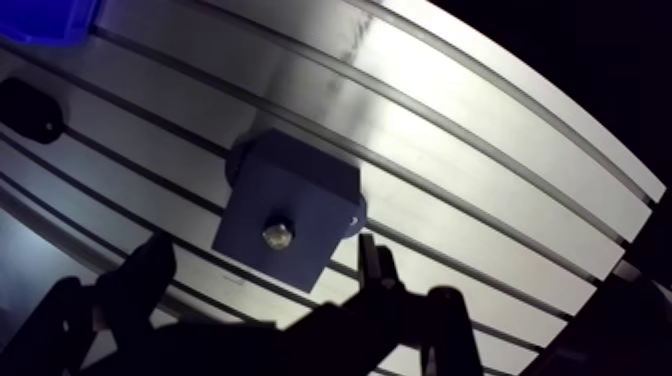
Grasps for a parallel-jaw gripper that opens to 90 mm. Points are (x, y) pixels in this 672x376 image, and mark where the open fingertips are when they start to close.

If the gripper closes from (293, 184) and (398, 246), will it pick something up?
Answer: No

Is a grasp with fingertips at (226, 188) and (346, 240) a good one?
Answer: Yes

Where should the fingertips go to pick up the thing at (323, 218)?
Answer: [[226, 185], [346, 242]]

